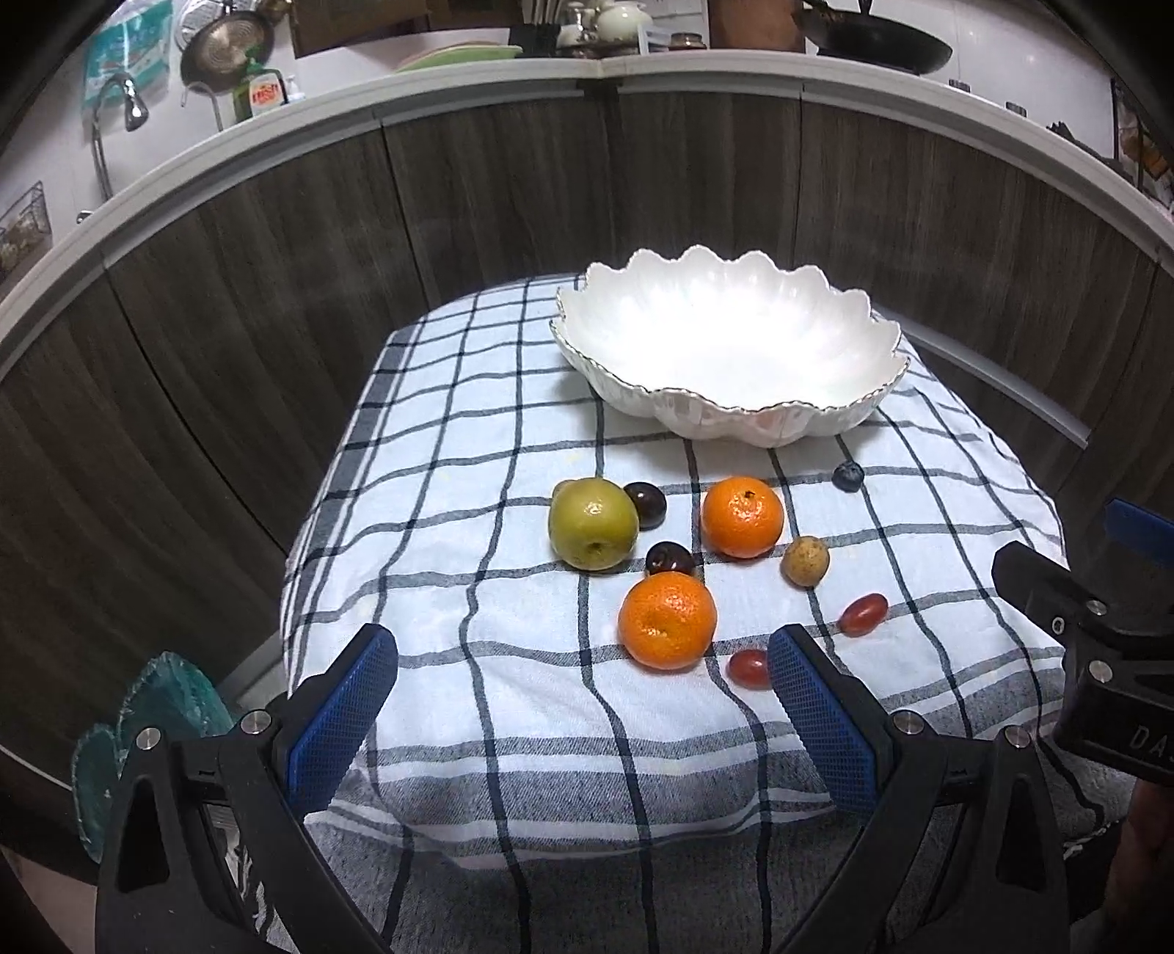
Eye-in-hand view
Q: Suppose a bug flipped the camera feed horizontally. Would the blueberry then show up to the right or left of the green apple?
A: left
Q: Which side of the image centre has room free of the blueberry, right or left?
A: left
